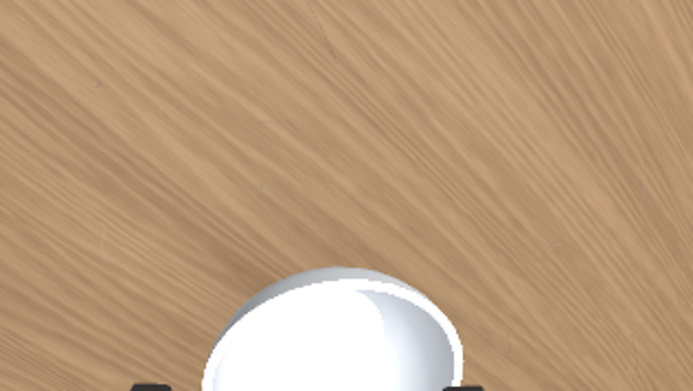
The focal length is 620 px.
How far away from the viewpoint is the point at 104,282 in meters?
0.202

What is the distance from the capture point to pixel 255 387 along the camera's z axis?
0.220 meters

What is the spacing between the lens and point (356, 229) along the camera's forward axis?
0.692ft

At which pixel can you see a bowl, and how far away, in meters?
(330, 372), 0.232 meters

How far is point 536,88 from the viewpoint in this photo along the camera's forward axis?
0.200m

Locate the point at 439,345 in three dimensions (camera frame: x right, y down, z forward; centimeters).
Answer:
(3.2, 5.2, 21.0)

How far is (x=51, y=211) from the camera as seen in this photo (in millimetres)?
187

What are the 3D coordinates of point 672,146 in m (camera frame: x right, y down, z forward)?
(0.128, -0.021, 0.221)

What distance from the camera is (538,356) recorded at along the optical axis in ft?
0.839

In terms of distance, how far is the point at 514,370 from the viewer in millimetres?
256

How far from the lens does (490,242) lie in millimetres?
224
